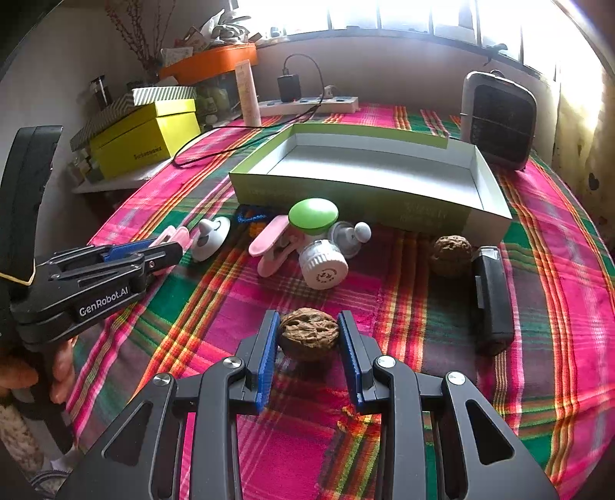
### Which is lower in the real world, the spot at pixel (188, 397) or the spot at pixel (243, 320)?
The spot at pixel (243, 320).

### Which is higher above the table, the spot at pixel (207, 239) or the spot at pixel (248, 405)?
The spot at pixel (248, 405).

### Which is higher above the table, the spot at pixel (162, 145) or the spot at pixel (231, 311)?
The spot at pixel (162, 145).

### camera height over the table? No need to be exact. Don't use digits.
One hundred twenty-five millimetres.

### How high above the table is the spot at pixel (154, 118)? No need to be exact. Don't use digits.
Ninety-three millimetres.

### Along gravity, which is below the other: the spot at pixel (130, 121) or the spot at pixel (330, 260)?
The spot at pixel (330, 260).

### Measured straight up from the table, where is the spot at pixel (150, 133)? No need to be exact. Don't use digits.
Sixty-seven millimetres.

